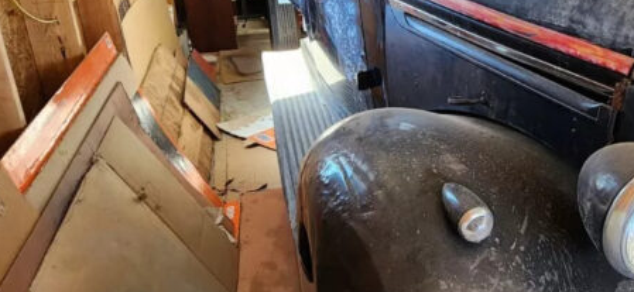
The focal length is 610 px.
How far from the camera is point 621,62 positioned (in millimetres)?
1143

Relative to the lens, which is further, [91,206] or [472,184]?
[91,206]

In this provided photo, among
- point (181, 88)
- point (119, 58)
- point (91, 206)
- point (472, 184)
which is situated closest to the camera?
point (472, 184)

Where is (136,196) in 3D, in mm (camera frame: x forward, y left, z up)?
(2392, 588, -162)

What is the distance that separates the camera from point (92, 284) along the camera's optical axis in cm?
196

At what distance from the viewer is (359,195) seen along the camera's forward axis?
1250mm

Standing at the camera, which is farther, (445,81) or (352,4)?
(352,4)

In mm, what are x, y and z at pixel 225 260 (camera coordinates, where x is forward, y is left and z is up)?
(2536, 311, -419)

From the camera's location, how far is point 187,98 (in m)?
4.09

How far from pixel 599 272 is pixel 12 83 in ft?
5.67

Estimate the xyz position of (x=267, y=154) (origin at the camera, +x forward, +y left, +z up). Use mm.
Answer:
(3802, 253, -38)

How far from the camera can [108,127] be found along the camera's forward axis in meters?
2.53

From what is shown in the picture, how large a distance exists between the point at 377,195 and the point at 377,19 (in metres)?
1.12

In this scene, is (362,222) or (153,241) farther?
(153,241)

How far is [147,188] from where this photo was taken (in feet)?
8.25

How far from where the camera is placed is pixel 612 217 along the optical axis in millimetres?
899

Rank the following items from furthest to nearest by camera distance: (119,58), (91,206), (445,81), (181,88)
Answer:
(181,88) → (119,58) → (91,206) → (445,81)

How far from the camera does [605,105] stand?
120 cm

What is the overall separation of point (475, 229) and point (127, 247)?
4.47ft

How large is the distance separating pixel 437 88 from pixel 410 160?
663 mm

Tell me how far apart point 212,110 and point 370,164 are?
10.1 feet

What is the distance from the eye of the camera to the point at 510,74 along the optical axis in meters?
1.50

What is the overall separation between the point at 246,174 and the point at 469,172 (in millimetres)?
2476
